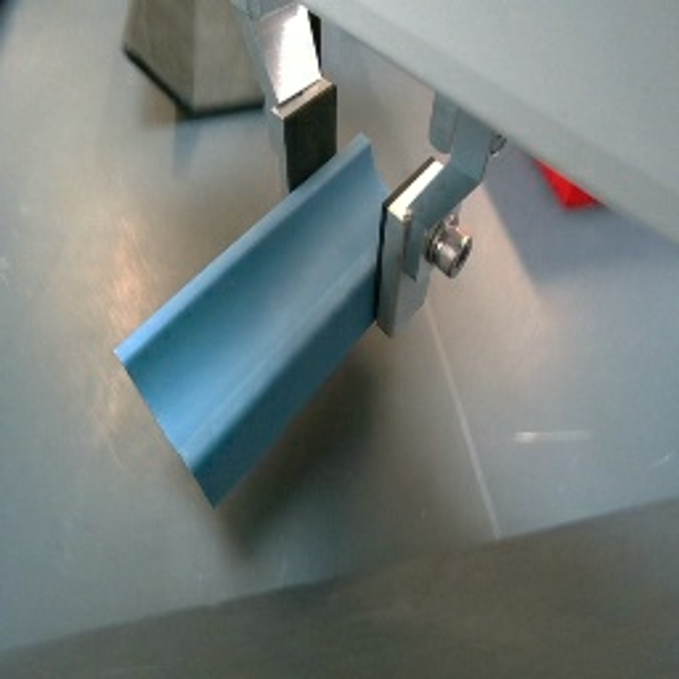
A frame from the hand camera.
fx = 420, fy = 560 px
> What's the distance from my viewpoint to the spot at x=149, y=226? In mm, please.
Somewhere near 205 millimeters.
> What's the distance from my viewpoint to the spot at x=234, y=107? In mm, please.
Somewhere near 244 millimeters.
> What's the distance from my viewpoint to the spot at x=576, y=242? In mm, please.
Somewhere near 196 millimeters.
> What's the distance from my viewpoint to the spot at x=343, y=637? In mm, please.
Somewhere near 103 millimeters.
